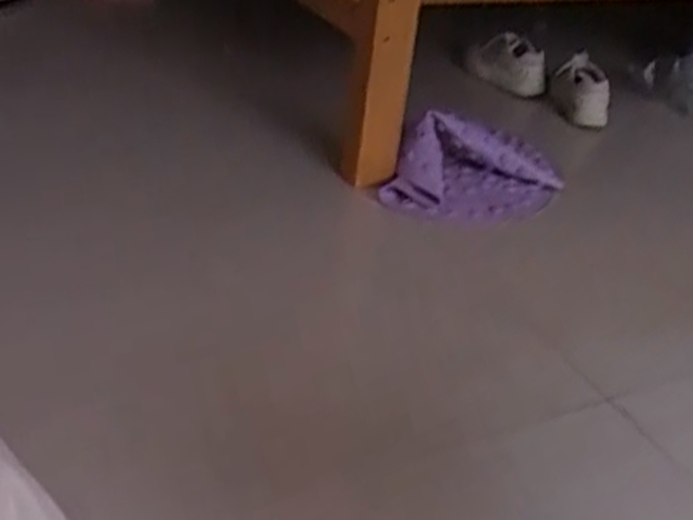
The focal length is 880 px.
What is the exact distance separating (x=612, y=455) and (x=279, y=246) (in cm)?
80.7

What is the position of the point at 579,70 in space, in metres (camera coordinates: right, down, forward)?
(0.478, -0.388, 1.799)

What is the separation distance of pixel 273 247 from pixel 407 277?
447 mm

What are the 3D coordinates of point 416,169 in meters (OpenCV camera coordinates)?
(0.116, -0.150, 1.449)

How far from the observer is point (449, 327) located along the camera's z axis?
1.194 meters

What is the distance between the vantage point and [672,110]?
1847 millimetres

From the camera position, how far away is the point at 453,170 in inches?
59.16

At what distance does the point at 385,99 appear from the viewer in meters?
1.456

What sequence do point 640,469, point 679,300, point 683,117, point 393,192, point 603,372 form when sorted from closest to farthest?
point 640,469 < point 603,372 < point 679,300 < point 393,192 < point 683,117

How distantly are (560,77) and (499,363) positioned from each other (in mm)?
907

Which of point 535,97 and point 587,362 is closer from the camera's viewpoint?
point 587,362

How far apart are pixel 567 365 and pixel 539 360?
0.119 feet

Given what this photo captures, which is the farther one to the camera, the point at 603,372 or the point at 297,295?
the point at 297,295

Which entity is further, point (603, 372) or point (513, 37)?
point (513, 37)

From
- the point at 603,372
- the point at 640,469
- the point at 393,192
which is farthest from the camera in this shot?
the point at 393,192

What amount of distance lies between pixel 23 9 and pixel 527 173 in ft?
4.387

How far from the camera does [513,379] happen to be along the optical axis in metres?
1.105

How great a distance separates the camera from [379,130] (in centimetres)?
150.3

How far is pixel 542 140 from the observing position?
1865 mm

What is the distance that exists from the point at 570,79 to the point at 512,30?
0.521 ft

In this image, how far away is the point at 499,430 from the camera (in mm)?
1000

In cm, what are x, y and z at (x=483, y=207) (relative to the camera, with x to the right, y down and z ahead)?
(22.6, -8.6, 144.4)

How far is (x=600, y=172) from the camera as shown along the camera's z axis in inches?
66.91
